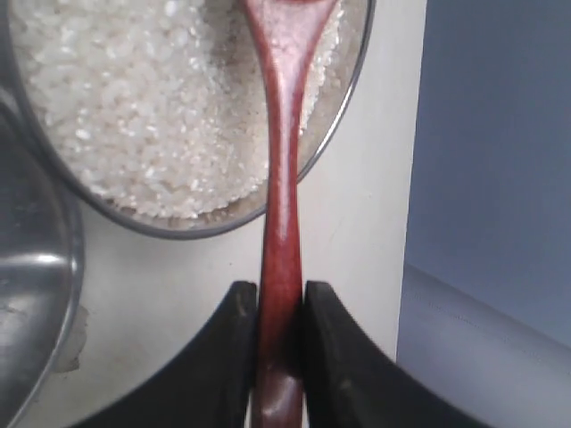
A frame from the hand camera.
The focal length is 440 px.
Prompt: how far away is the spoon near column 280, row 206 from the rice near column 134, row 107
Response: Best guess: 4.5 centimeters.

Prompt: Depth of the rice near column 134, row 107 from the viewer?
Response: The camera is 11.2 centimeters from the rice near column 134, row 107.

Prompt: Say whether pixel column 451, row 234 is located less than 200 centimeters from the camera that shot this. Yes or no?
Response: yes

